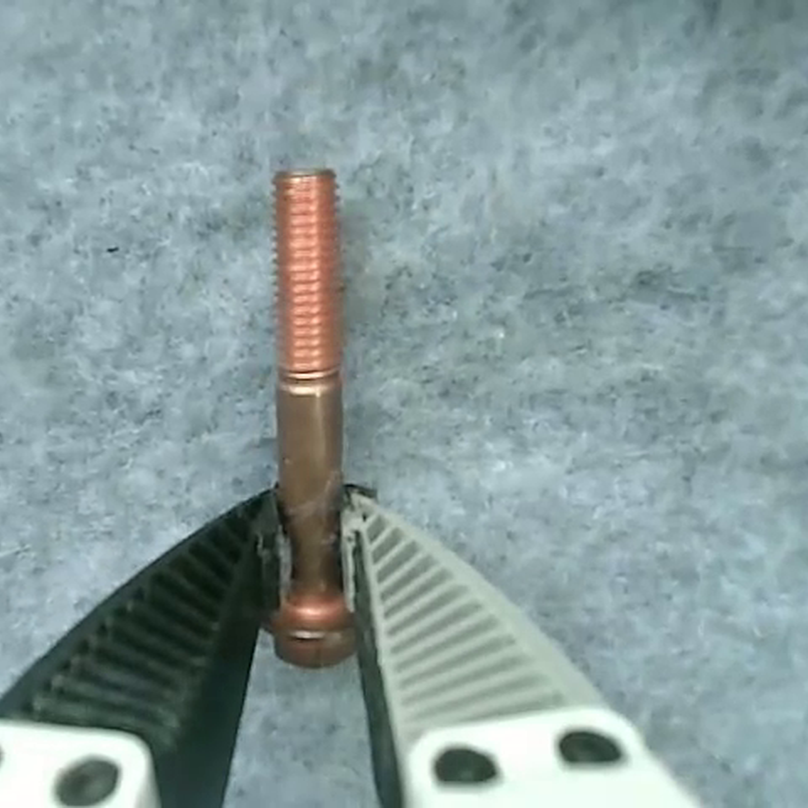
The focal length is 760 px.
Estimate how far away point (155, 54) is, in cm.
11.4
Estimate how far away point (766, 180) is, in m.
0.108
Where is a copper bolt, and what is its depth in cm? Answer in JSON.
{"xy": [312, 623], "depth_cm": 11.9}
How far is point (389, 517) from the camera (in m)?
0.116
